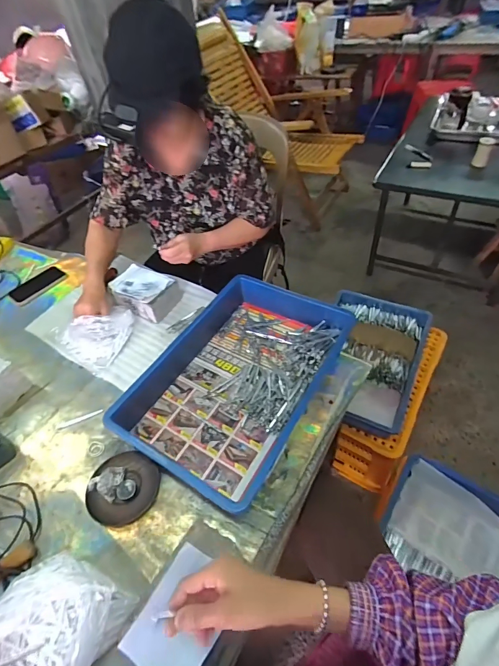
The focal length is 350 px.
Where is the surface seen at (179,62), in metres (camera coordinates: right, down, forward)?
(-0.127, -0.490, 0.640)

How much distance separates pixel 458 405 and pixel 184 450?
92.0 centimetres

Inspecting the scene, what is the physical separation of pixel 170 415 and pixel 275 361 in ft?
0.750

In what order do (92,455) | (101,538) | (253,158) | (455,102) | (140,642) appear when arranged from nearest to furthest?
(140,642)
(101,538)
(92,455)
(253,158)
(455,102)

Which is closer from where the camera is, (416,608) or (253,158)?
(416,608)

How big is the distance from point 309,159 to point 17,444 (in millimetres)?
1579

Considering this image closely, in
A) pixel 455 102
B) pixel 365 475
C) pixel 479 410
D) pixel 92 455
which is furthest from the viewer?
pixel 455 102

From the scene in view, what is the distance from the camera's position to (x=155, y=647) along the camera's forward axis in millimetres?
417

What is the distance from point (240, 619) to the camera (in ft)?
1.109

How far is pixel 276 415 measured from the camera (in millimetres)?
617

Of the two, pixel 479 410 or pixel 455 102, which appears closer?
pixel 479 410

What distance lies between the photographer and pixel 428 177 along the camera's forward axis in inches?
45.09

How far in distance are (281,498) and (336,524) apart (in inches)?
4.12

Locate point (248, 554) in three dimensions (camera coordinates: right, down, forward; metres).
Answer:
(-0.001, 0.319, 0.509)

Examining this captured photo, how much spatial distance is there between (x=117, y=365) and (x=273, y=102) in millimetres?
1823

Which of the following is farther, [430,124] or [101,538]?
[430,124]

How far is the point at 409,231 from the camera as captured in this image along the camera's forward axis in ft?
4.802

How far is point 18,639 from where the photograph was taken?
42.3 cm

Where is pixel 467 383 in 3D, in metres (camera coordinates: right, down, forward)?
(0.728, 0.169, 1.174)

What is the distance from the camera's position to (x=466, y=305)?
134.6 cm

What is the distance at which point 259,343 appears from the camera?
74.2 cm

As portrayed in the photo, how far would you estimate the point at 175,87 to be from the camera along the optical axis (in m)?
0.668

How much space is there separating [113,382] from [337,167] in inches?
56.65
